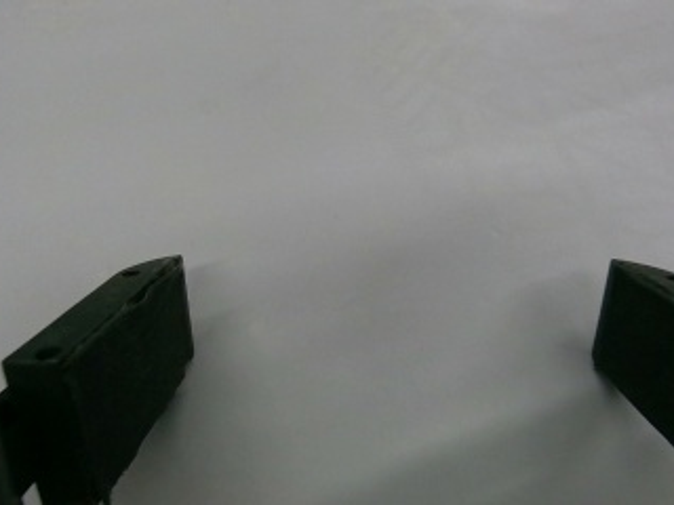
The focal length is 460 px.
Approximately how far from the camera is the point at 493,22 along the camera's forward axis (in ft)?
0.499

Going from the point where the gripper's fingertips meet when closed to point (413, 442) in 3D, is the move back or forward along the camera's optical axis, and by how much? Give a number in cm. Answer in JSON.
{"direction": "back", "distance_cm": 1.9}

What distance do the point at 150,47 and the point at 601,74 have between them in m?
0.145

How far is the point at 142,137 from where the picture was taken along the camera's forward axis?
5.25 inches

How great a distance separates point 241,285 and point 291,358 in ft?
0.073

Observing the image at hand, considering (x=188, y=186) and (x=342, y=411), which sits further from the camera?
(x=188, y=186)

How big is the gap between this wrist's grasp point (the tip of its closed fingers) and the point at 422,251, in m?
0.012

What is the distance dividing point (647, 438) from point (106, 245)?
132 millimetres

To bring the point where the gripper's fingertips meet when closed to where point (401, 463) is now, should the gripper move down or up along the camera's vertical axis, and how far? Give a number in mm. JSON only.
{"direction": "down", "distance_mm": 36}

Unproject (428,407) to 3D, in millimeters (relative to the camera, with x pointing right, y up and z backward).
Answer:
(20, -33, -98)

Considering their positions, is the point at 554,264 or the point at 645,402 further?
the point at 554,264

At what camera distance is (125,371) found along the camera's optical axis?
70 millimetres

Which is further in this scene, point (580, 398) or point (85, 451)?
point (580, 398)

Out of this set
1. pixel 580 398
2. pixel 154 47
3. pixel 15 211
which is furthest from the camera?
pixel 154 47

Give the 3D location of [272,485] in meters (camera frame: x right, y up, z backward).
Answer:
(-0.013, -0.047, -0.092)

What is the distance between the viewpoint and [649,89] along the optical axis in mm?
137

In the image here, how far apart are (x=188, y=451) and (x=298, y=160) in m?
0.077

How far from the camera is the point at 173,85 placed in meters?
0.143

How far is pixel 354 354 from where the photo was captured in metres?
0.103

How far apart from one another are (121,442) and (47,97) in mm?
120

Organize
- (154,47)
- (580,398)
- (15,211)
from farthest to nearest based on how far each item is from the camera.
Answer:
(154,47), (15,211), (580,398)

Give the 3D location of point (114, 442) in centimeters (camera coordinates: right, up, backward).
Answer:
(-3.2, -2.8, -6.7)

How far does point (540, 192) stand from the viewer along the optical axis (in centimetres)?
12.1

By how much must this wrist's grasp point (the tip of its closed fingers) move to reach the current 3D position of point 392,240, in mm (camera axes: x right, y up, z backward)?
(2, 11, -2)

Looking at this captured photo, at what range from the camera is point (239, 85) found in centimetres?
14.2

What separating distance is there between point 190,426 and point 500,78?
12.9 cm

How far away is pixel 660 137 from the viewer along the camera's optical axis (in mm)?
128
